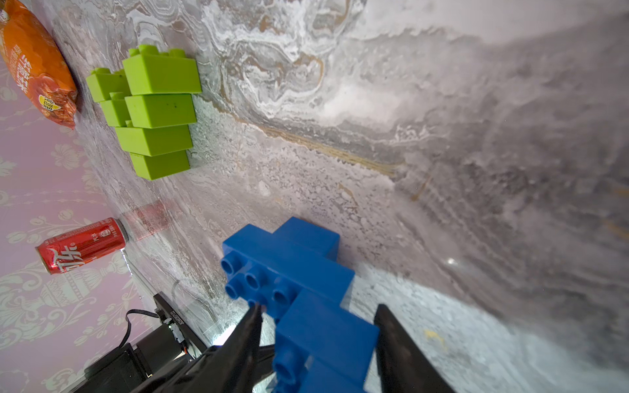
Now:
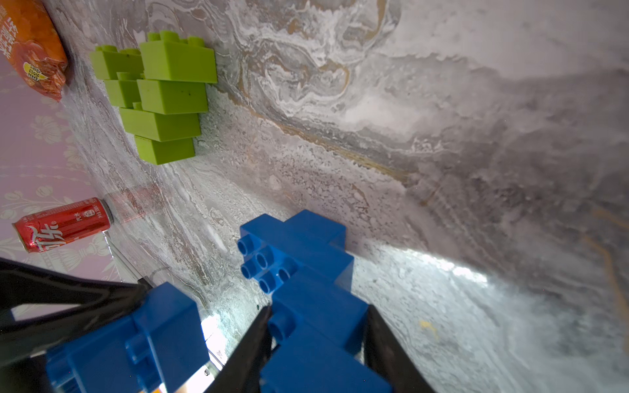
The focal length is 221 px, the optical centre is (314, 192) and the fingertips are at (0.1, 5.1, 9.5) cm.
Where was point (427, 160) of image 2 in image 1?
[413, 149]
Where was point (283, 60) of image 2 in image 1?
[258, 60]
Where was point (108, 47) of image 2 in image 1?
[101, 70]
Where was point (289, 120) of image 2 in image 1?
[271, 122]
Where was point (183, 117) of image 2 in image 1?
[171, 129]
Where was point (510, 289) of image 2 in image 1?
[523, 290]
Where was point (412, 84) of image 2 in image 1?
[388, 66]
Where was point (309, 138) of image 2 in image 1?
[291, 139]
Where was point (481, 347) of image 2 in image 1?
[497, 360]
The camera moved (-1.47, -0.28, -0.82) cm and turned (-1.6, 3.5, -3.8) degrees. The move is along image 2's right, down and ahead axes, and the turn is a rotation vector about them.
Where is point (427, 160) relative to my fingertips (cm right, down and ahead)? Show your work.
Same point in image 1: (413, 149)
Lens distortion: small
Corrected for the turn = (413, 149) rotated by (1.6, -3.5, 3.8) degrees = (400, 150)
Disparity in x = 400 - 427 = -27 px
Pixels from centre = 400 - 314 = 86 px
Depth = (focal length × move right - pixels from centre × move ahead) / disparity = (221 × (-1.47) - 86 × (-0.82)) / (-27) = (-324.87 - (-70.52)) / (-27) = -254.35 / (-27) = 9.4 cm
Right of the camera = (x - centre x) × depth / focal length = (427 - 314) × 9.4 / 221 = 4.8 cm
Down from the camera = (y - centre y) × depth / focal length = (160 - 192) × 9.4 / 221 = -1.4 cm
Offset = (right, down, depth) - fingertips = (4.8, -1.4, 9.4) - (0.1, 5.1, 9.5) = (4.7, -6.5, -0.1) cm
Between the fingers? no
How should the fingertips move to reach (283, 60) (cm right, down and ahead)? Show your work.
Same point in image 1: (258, 60)
Lens distortion: small
Corrected for the turn = (258, 60) rotated by (1.6, -3.5, 3.8) degrees = (252, 45)
Disparity in x = 252 - 283 = -31 px
Pixels from centre = 252 - 314 = -62 px
Depth = (focal length × move right - pixels from centre × move ahead) / disparity = (221 × (-1.47) - (-62) × (-0.82)) / (-31) = (-324.87 - 50.84) / (-31) = -375.71 / (-31) = 12.1 cm
Right of the camera ≈ -1.7 cm
Down from the camera ≈ -6.8 cm
Offset = (right, down, depth) - fingertips = (-1.7, -6.8, 12.1) - (0.1, 5.1, 9.5) = (-1.8, -11.9, 2.6) cm
Between the fingers? no
